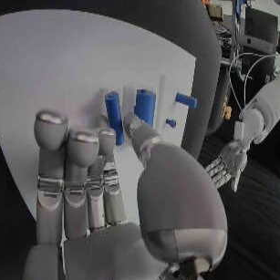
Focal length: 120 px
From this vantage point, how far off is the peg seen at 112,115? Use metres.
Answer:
0.131
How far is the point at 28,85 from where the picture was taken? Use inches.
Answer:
2.9
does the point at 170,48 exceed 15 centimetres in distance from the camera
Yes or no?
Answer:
yes
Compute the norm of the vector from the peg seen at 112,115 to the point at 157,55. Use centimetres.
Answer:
11.2
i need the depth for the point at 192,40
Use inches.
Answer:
10.2
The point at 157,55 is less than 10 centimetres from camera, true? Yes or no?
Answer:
no
